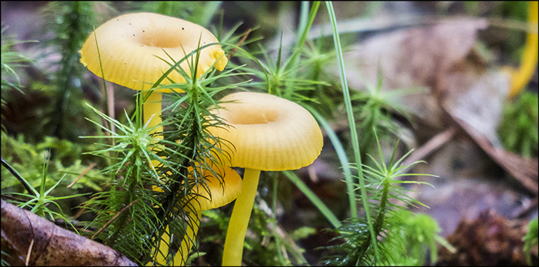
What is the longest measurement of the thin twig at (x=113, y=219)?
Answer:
close to 1.1 cm
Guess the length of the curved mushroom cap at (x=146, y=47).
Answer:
I'd put the curved mushroom cap at (x=146, y=47) at 2.8 cm.
